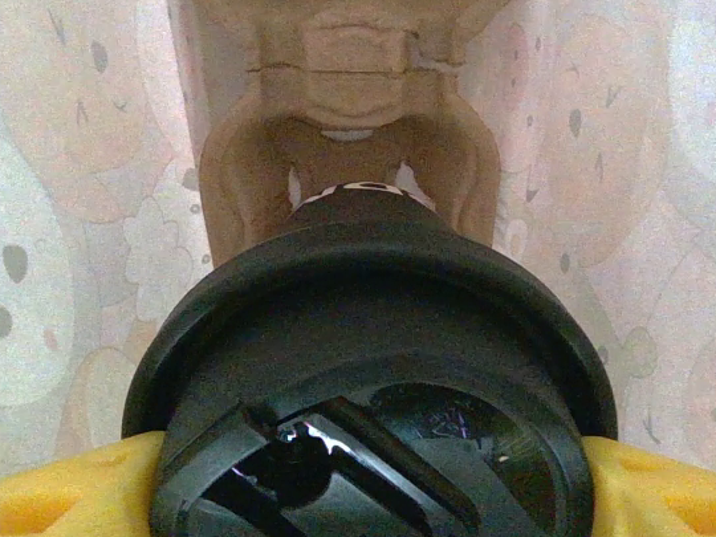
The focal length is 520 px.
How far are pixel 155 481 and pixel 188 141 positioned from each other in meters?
0.115

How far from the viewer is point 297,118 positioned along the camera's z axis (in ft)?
0.602

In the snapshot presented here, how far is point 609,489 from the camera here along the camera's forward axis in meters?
0.073

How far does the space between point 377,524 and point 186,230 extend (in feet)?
0.401

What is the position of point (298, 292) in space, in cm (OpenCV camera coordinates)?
(-0.9, 0.4, 8.1)

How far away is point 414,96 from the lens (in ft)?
0.589

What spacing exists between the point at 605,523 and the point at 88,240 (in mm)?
118

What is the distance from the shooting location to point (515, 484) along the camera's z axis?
0.074 m

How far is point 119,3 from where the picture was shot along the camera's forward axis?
5.11 inches

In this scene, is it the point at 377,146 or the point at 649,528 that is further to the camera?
the point at 377,146

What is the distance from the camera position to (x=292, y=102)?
17.7 cm

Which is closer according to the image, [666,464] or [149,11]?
[666,464]

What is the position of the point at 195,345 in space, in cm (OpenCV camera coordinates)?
(-2.6, 1.2, 8.4)

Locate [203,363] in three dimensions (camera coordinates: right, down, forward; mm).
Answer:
(-24, 15, 82)

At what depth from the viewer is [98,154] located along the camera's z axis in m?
0.125

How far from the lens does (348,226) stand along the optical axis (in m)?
0.083

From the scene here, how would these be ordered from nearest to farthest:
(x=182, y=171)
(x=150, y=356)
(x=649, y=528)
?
(x=649, y=528), (x=150, y=356), (x=182, y=171)

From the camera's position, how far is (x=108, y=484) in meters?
0.072

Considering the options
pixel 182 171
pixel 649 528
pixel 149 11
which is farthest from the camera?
pixel 182 171

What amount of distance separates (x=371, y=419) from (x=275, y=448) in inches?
0.54

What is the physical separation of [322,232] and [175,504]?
44 mm

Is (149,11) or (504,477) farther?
(149,11)

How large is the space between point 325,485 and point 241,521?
1.3cm
